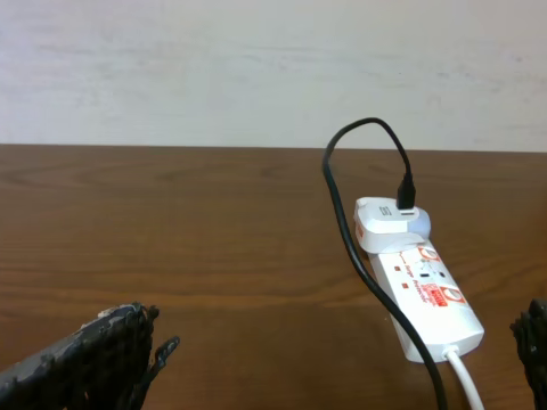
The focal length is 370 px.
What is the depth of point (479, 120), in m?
0.65
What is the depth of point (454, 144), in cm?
66.5
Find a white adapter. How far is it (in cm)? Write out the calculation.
Location: (414, 277)
Opposite edges: (377, 198), (453, 352)
Apparent size = sqrt((453 - 377)^2 + (352 - 198)^2) = 172 px
Physical size: about 15.6 cm
Distance from the camera = focal length * physical size / apparent size = 370 * 15.6 / 172 = 33.6 cm
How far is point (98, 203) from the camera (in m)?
0.45
